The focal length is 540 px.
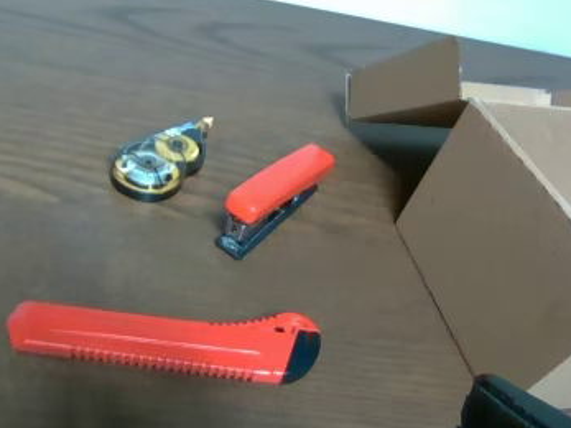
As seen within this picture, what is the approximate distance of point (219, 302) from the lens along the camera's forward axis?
0.28 meters

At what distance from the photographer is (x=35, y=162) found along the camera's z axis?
0.31 m

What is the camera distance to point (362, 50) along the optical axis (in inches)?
22.23

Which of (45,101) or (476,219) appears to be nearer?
(476,219)

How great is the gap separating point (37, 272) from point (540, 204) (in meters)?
0.24

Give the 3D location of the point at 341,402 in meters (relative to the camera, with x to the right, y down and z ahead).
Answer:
(0.026, 0.091, 0.264)

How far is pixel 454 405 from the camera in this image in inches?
11.15

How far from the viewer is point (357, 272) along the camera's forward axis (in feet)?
1.08

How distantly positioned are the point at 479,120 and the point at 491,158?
2.3cm

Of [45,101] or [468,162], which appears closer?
[468,162]

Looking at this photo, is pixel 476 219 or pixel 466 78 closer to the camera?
pixel 476 219

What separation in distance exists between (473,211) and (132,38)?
1.042ft

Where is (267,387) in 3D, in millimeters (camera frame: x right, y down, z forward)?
(-9, 83, 256)

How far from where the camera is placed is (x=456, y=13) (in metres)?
0.65

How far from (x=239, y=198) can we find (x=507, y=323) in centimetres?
14.7

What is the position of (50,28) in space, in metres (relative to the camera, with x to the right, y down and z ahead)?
(-0.199, -0.158, 0.430)

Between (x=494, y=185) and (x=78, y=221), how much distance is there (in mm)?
224

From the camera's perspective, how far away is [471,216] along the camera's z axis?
0.998 ft

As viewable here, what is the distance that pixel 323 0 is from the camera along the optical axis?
2.001ft

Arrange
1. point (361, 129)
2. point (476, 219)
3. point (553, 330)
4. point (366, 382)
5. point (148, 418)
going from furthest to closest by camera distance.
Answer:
point (361, 129)
point (476, 219)
point (366, 382)
point (553, 330)
point (148, 418)

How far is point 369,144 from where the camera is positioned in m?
0.44

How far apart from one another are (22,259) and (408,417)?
21.0cm

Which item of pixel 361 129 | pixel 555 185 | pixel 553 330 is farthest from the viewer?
pixel 361 129
